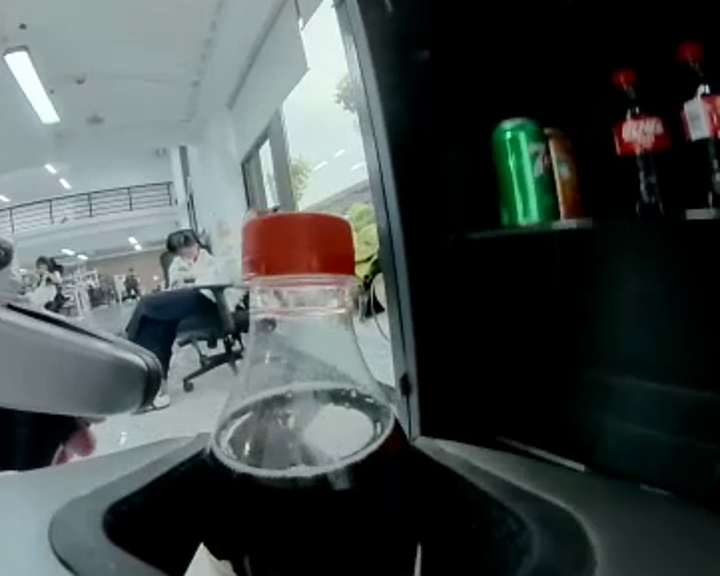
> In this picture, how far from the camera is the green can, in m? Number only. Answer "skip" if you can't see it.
0.29
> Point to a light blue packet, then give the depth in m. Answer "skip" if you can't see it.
skip
